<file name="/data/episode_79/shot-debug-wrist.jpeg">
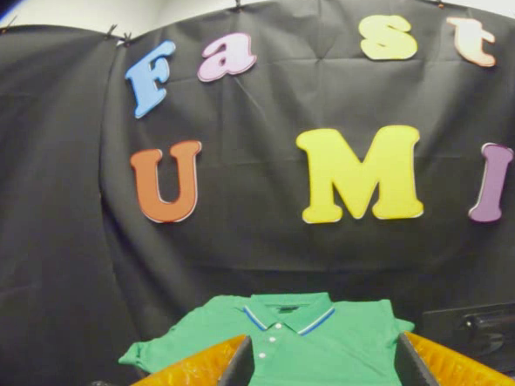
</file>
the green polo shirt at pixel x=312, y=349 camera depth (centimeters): 32.9
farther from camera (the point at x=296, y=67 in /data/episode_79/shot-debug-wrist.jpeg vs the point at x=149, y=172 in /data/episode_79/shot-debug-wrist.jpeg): point at x=149, y=172 in /data/episode_79/shot-debug-wrist.jpeg
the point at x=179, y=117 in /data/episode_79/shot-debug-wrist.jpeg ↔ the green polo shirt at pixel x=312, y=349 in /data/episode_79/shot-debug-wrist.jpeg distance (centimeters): 93.6
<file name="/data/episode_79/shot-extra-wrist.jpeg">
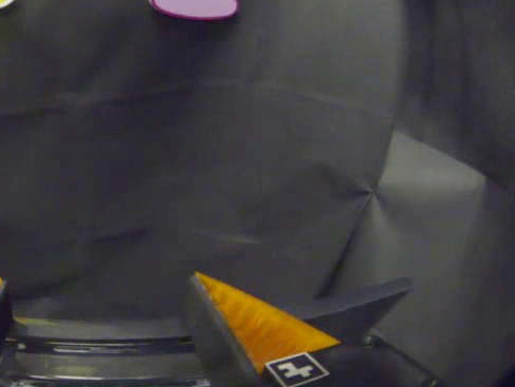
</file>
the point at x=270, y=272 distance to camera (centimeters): 72.6
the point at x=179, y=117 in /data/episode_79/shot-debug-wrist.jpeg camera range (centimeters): 97.6
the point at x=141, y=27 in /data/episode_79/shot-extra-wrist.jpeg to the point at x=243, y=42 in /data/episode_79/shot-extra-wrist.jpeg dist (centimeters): 15.5
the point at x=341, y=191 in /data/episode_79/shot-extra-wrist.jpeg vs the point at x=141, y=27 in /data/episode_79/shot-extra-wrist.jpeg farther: point at x=341, y=191 in /data/episode_79/shot-extra-wrist.jpeg
